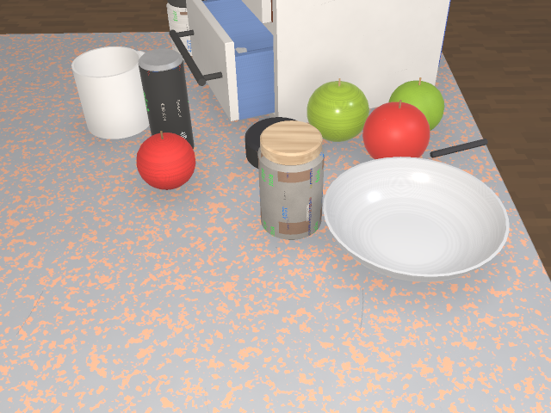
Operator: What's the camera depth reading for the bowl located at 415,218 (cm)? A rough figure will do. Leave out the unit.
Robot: 66
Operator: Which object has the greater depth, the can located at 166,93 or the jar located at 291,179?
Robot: can
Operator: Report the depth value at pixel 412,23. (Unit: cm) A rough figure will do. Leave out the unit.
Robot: 79
